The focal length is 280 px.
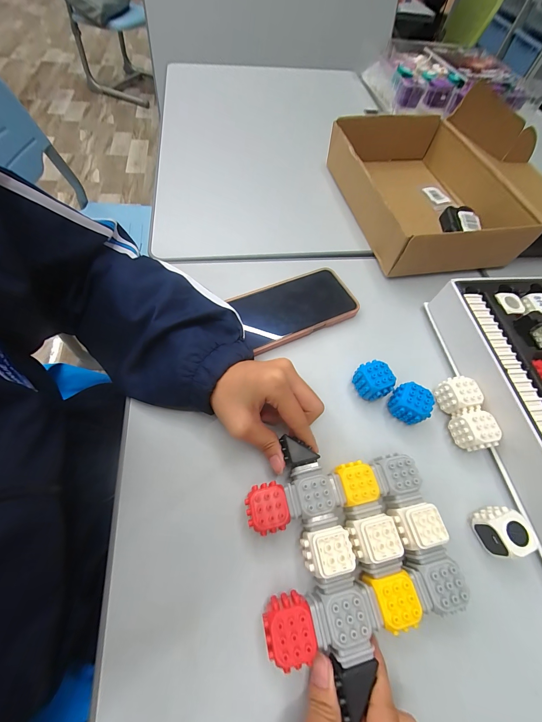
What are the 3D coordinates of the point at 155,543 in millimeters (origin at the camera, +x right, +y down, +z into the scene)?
(-99, 156, 240)

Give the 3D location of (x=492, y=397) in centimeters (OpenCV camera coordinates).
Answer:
(23.0, 3.8, 29.2)

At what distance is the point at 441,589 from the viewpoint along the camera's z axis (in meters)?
0.209

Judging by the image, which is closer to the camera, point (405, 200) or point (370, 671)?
point (370, 671)

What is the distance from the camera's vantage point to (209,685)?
203mm

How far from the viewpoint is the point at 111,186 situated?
4.759ft

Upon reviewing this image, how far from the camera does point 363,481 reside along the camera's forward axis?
0.789 ft

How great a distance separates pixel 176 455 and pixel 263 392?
0.115 metres

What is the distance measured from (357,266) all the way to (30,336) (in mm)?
409

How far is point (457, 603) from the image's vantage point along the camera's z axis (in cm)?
20.6

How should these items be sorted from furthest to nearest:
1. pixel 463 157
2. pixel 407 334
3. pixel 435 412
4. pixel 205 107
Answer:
1. pixel 205 107
2. pixel 463 157
3. pixel 407 334
4. pixel 435 412

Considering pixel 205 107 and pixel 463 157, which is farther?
pixel 205 107

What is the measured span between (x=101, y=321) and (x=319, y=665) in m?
0.358

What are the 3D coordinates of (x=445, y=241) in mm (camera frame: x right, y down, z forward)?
(220, -152, 355)

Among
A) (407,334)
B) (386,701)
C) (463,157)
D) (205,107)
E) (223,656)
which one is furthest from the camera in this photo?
(205,107)

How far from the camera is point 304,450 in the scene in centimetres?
25.0

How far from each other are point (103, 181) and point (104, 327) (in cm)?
159.2

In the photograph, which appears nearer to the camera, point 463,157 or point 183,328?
point 183,328

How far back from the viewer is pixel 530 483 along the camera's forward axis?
0.843ft

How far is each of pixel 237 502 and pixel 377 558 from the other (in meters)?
0.121

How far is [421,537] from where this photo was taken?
0.716 ft

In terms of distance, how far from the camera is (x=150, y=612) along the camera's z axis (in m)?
0.217

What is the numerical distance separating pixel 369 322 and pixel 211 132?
0.883 m
